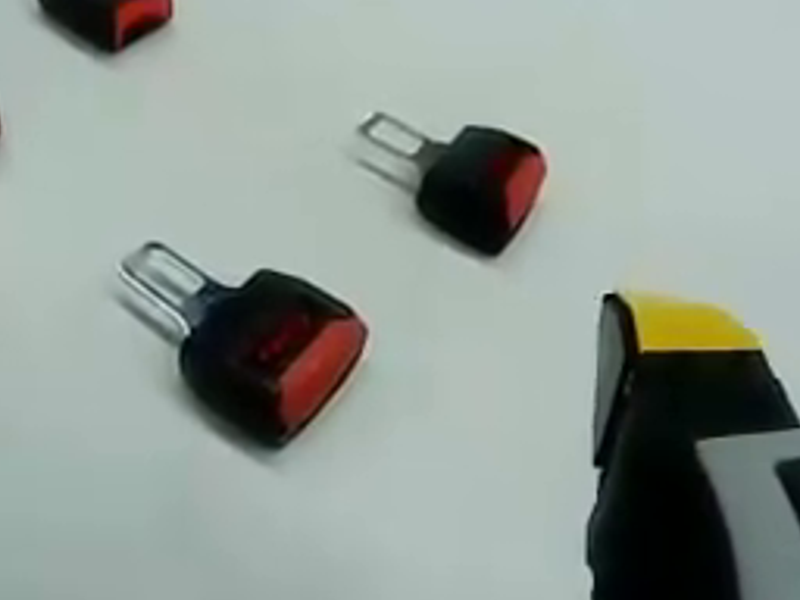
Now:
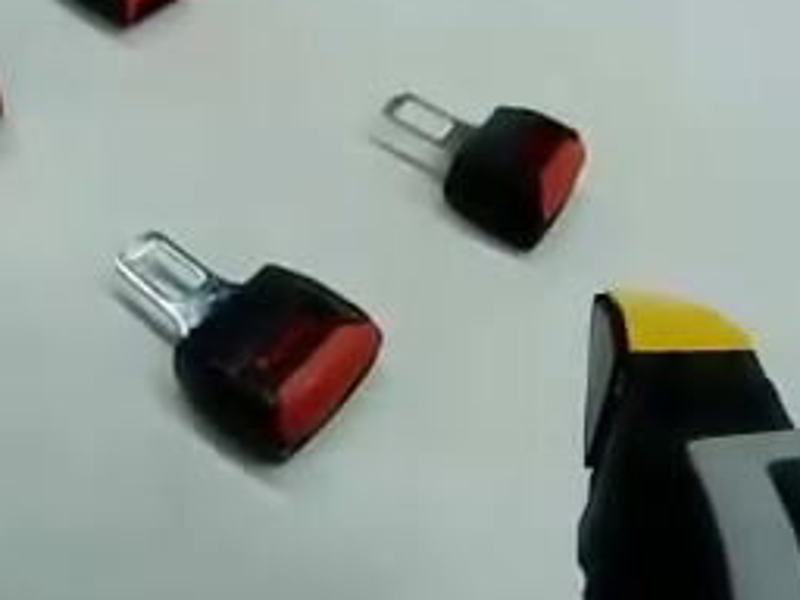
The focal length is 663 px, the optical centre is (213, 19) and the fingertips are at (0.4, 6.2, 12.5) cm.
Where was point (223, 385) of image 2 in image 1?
[226, 377]
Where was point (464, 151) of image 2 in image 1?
[435, 167]
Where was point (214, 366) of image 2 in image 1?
[217, 359]
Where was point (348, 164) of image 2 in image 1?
[328, 179]
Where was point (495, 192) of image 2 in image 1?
[465, 204]
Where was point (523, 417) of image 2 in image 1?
[498, 405]
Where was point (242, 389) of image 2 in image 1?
[244, 379]
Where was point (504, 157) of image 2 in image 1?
[473, 172]
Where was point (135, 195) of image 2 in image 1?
[133, 207]
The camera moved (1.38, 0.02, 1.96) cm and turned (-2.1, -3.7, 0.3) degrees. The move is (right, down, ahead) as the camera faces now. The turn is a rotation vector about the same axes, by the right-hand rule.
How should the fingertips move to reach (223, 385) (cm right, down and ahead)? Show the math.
Match in image 1: (226, 377)
Lens distortion: large, but it has little effect on this depth
Corrected for the turn = (226, 377) rotated by (2.1, 3.7, -0.3) degrees = (270, 347)
Shift in x = 270 - 223 = 47 px
Pixels from centre = 270 - 213 = 57 px
Depth = (focal length * move right - pixels from centre * move ahead) / shift = (663 * 1.38 - 57 * 1.96) / 47 = (914.94 - 111.72) / 47 = 803.22 / 47 = 17.1 cm
Right of the camera ~ 0.3 cm
Down from the camera ~ 10.6 cm
From the fingertips = (right, down, depth) - fingertips = (0.3, 10.6, 17.1) - (0.4, 6.2, 12.5) = (-0.1, 4.4, 4.6) cm
Between the fingers? no
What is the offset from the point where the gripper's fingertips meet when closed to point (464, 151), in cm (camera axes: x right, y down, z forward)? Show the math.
Match in image 1: (435, 167)
Lens distortion: too large to triangulate
Estimated depth ~ 24.8 cm
Right of the camera ~ 10.0 cm
Down from the camera ~ 5.3 cm
From the fingertips = (right, down, depth) - fingertips = (10.0, 5.3, 24.8) - (0.4, 6.2, 12.5) = (9.6, -0.9, 12.3) cm
Between the fingers? no
